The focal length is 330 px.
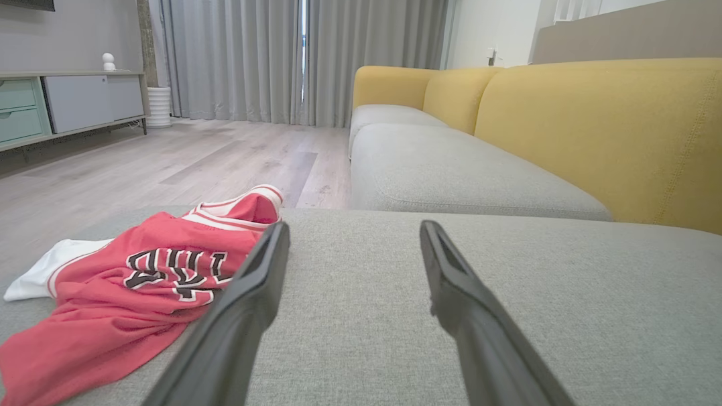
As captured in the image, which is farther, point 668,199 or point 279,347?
point 668,199

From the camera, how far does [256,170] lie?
1979mm

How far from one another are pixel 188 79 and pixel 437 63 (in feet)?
9.04

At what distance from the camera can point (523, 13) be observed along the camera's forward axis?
6.236 feet

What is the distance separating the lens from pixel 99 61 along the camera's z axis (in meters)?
2.50

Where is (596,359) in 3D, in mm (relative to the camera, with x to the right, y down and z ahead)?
(184, 122, 252)

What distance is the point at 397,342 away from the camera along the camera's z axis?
10.08 inches

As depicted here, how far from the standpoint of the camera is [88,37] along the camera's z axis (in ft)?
7.81

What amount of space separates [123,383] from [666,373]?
1.299 feet

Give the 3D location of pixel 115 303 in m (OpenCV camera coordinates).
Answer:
(-0.179, 0.073, 0.229)

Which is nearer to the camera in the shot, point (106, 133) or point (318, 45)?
point (106, 133)

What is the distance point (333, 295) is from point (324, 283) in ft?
0.06

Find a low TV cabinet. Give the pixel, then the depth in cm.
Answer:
(4, 111), 148.7 cm

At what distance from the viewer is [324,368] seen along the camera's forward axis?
23.1 cm

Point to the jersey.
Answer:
(125,298)

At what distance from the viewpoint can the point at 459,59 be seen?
2.99m

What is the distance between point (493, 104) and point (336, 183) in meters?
0.89

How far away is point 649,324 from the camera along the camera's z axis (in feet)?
0.95

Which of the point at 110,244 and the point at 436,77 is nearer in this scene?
the point at 110,244
